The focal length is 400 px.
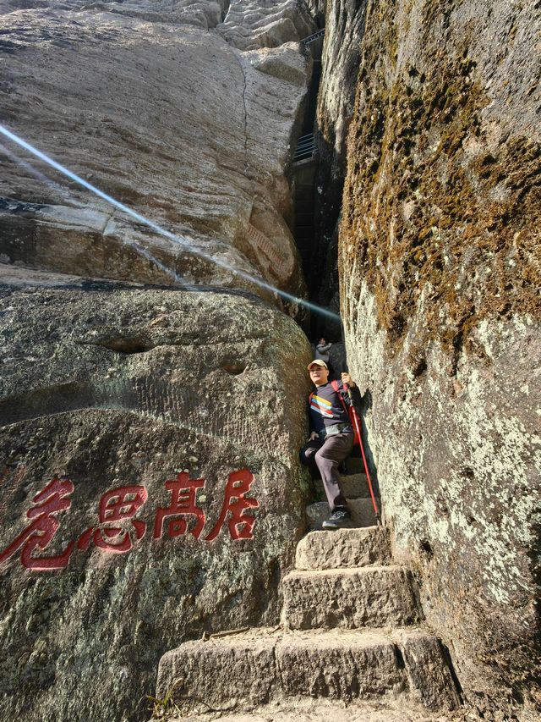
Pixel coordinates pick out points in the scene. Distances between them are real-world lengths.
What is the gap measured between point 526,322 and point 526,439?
2.26ft

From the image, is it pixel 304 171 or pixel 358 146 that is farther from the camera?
pixel 304 171

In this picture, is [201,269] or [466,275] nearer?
[466,275]

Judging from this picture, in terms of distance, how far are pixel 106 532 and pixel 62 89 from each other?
11.0 metres

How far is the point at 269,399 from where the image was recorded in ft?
16.4

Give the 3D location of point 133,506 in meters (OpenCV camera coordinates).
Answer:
(-1.34, 1.42, 3.93)

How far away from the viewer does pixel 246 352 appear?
5.42 metres

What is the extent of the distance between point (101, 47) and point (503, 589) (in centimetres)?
1577

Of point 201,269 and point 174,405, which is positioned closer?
point 174,405

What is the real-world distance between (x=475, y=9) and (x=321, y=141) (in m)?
9.33

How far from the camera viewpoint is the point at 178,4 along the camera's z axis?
17484 millimetres

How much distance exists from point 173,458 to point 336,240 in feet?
25.3

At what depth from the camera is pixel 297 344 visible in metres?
6.28

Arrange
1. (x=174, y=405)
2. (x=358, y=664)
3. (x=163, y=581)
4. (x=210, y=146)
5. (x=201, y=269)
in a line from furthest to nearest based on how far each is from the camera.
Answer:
1. (x=210, y=146)
2. (x=201, y=269)
3. (x=174, y=405)
4. (x=163, y=581)
5. (x=358, y=664)

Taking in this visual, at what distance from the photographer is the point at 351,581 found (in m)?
3.40

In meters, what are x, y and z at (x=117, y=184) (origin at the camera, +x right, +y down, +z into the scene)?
(-3.09, -3.57, 8.12)

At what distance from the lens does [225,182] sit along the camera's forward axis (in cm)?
953

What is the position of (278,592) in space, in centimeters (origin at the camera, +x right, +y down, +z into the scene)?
(7, 206, 358)

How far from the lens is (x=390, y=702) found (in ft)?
9.13

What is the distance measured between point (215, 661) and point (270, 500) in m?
1.44

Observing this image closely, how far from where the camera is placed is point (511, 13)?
277cm

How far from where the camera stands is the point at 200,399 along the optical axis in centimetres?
479

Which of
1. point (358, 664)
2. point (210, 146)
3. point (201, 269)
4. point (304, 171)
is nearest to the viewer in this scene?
point (358, 664)
